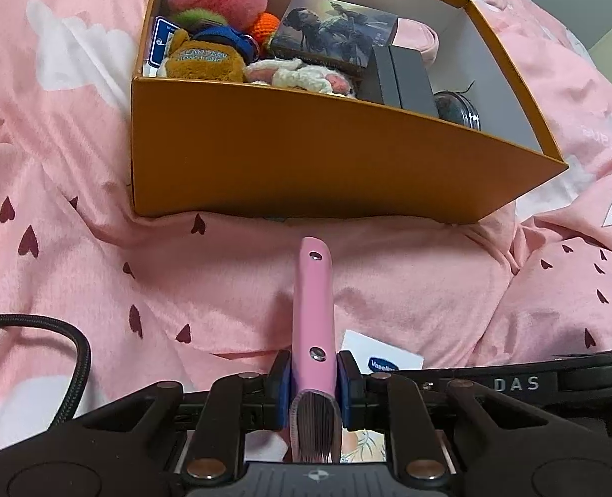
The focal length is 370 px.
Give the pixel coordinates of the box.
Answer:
(315, 162)

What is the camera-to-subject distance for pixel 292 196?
0.23 meters

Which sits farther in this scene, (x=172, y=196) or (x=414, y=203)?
(x=414, y=203)

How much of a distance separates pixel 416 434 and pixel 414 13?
0.39 meters

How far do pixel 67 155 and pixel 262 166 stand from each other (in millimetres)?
125

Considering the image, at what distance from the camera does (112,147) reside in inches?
8.38

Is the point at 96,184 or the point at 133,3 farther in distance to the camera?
the point at 133,3

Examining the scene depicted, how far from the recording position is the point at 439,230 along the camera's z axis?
0.30 meters

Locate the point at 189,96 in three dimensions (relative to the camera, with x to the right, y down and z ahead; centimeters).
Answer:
(-4.7, -6.1, 13.7)

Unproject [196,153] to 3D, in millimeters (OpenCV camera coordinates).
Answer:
(-53, -47, 173)

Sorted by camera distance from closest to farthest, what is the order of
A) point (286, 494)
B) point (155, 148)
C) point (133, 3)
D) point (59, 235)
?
point (286, 494) → point (59, 235) → point (155, 148) → point (133, 3)

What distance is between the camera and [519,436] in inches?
2.36

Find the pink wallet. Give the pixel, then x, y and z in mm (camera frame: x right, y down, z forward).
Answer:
[313, 318], at (3, 27, 145)

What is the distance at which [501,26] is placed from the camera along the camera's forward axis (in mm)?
438

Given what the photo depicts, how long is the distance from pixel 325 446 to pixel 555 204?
0.39m

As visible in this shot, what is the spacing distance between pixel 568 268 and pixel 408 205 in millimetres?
158

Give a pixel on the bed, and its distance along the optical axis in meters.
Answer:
(65, 263), 0.130 meters

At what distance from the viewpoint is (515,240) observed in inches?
13.11

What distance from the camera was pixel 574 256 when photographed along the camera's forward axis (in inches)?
11.00

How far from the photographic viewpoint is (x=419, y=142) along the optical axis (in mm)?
195
